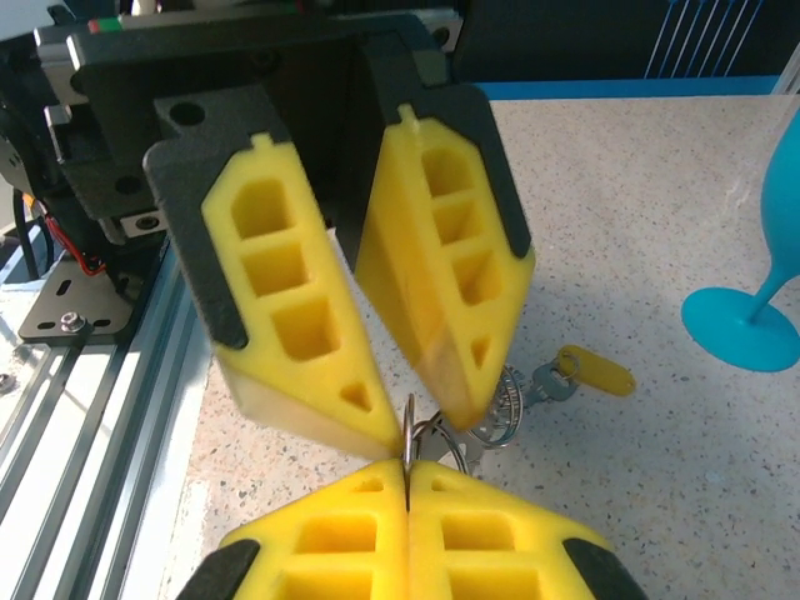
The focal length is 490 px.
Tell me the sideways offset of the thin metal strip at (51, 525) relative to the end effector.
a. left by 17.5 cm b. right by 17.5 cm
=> a
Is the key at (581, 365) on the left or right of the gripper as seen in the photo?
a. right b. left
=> a
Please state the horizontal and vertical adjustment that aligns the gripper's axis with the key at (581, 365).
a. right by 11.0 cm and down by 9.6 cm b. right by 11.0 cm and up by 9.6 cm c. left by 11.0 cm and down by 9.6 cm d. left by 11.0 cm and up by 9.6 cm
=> a
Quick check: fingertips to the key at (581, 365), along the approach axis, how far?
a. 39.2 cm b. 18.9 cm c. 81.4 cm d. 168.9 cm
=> b
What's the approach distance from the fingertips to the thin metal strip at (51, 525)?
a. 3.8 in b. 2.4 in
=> a
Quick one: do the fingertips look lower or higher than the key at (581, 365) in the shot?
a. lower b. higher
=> a
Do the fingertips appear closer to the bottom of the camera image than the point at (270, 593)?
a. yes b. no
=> b
